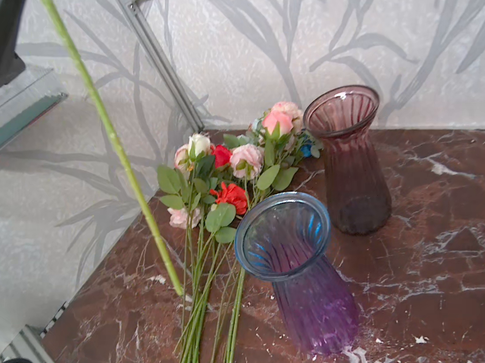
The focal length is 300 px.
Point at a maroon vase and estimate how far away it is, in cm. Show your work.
Location: (349, 166)
Edges: (338, 87), (356, 234)
Span in the image = sqrt((356 - 338)^2 + (234 - 87)^2) = 148 px
Real span ≈ 22.1 cm
Depth = focal length * real span / span in the image = 300 * 22.1 / 148 = 44.8 cm
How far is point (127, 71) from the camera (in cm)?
83.3
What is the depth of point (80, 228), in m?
0.809
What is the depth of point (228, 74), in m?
0.812
